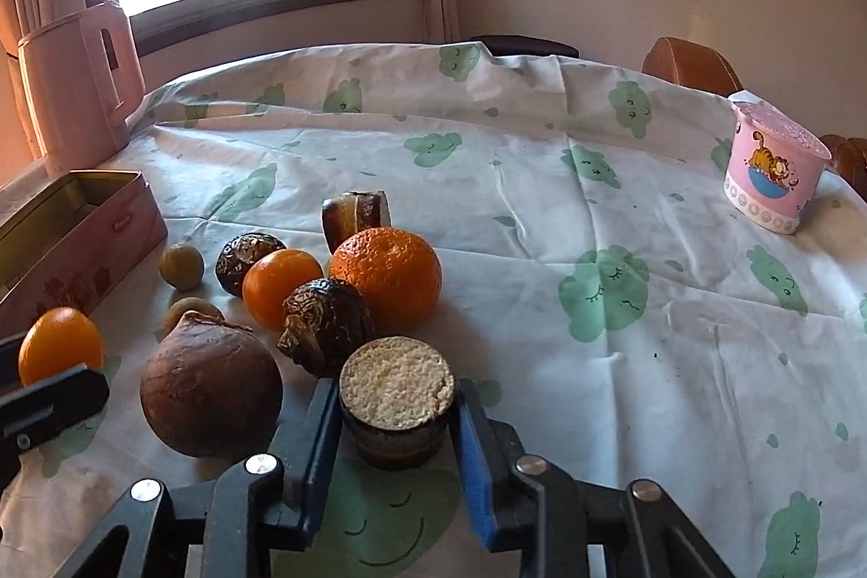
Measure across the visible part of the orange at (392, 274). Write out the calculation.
Actual size ≈ 4.4 cm
Endpoints: (357, 233), (428, 317)
Apparent size = √((428 − 357)² + (317 − 233)²) = 110 px
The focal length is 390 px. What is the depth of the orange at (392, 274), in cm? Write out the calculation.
Distance from the camera = focal length × actual size / apparent size = 390 × 4.4 / 110 = 15.6 cm
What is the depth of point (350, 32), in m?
1.575
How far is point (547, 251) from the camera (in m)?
0.194
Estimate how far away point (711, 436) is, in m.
0.108
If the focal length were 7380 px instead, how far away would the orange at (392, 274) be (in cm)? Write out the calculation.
Distance from the camera = focal length × actual size / apparent size = 7380 × 4.4 / 110 = 295.2 cm
